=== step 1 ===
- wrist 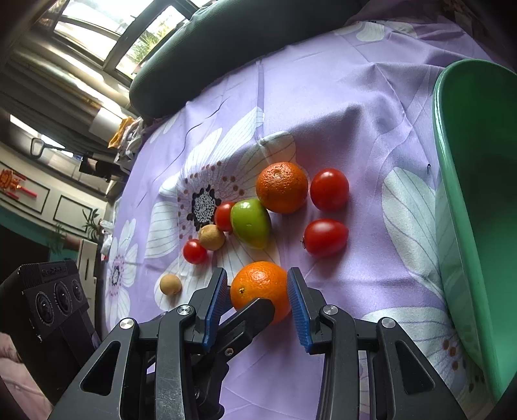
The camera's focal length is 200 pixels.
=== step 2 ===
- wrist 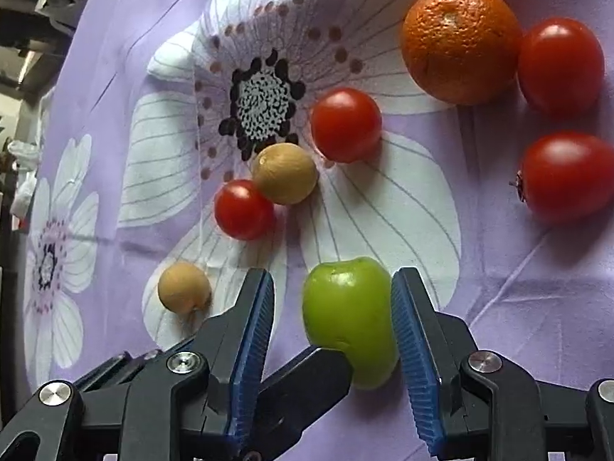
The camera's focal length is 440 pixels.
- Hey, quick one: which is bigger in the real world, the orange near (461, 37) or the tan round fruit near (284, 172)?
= orange
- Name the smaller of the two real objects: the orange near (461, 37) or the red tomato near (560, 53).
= red tomato
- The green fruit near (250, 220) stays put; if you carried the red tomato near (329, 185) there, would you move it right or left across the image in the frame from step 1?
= left
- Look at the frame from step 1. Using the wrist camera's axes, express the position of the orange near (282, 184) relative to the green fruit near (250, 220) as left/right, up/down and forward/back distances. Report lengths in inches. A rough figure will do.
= right by 1, then up by 1, then back by 0
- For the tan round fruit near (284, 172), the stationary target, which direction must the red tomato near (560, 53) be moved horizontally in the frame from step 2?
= left
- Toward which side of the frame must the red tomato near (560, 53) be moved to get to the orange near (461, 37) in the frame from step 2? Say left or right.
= left
